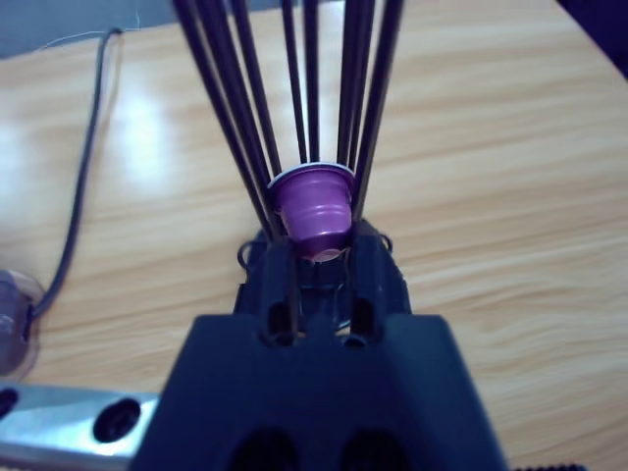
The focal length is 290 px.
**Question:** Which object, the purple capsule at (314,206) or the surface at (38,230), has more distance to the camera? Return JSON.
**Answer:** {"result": "surface at (38,230)"}

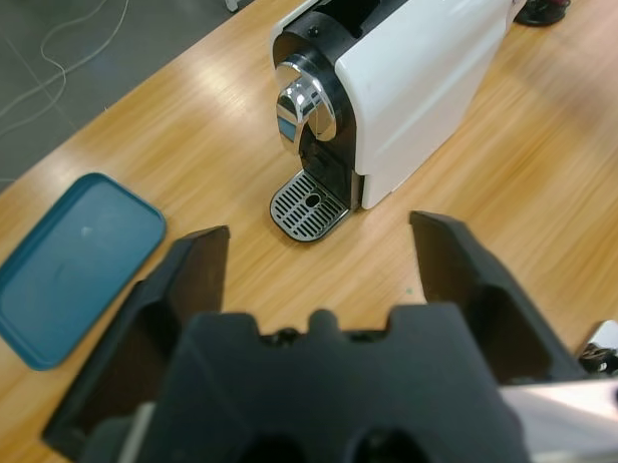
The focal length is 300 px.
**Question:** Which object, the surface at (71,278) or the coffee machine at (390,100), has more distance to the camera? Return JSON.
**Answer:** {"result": "surface at (71,278)"}

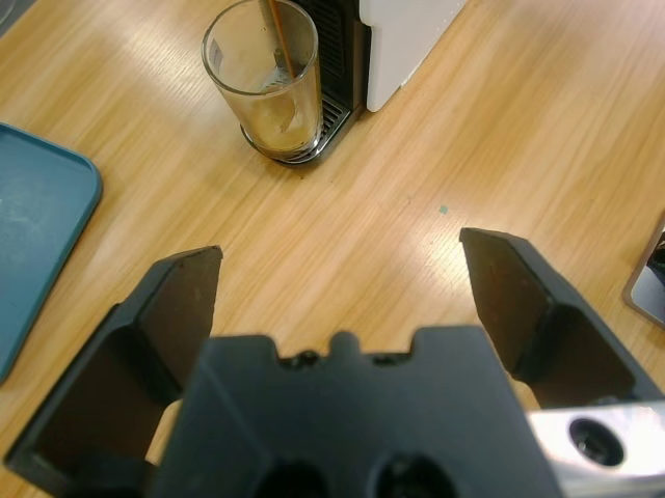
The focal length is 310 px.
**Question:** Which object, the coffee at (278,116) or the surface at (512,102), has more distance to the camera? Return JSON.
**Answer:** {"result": "surface at (512,102)"}

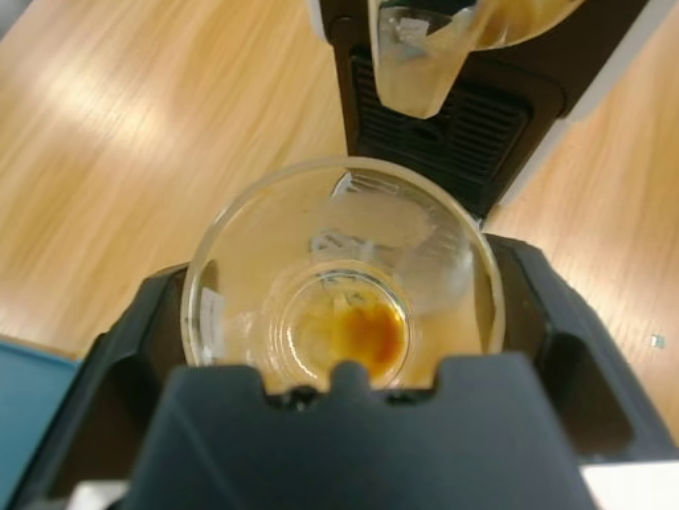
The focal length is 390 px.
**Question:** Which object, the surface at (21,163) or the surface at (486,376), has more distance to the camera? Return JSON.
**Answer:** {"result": "surface at (21,163)"}

